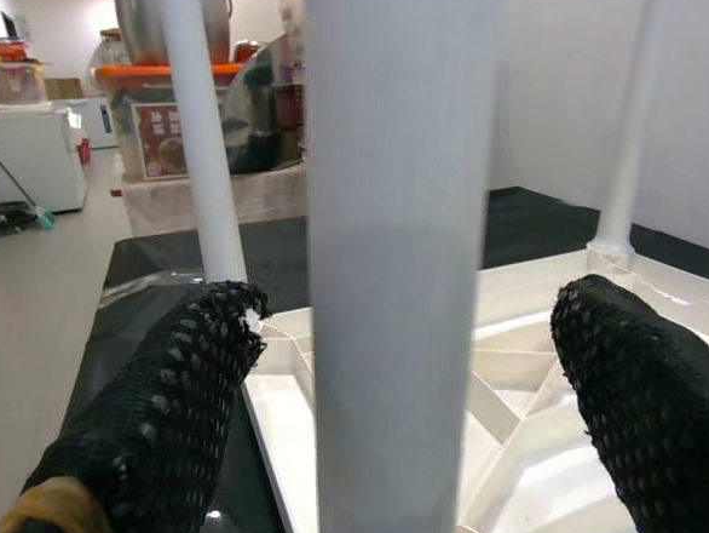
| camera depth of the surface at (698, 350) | 6.9 cm |
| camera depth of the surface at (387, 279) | 9.1 cm |
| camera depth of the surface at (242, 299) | 9.4 cm |
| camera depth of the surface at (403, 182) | 8.5 cm |
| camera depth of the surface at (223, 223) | 44.8 cm |
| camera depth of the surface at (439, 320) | 9.5 cm |
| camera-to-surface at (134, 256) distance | 80.6 cm |
